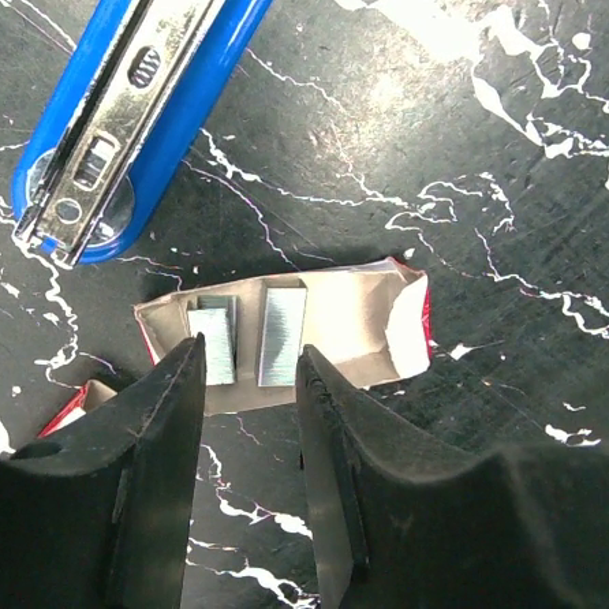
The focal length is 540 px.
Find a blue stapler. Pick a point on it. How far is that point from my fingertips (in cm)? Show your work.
Where the fingertips would meet: at (248, 353), depth ≈ 14.9 cm
Blue stapler: at (178, 15), depth ≈ 11.0 cm
Forward = object depth - fingertip depth = 11.0 - 14.9 = -3.9 cm
Right of the fingertips ≈ -1.4 cm
Down from the fingertips ≈ -7.4 cm
Straight-line distance = sqrt(forward^2 + right^2 + down^2) = sqrt((-3.9)^2 + (-1.4)^2 + (-7.4)^2) = 8.5 cm
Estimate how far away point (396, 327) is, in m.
0.157
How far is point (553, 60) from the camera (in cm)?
14.3
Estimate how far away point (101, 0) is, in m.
0.126
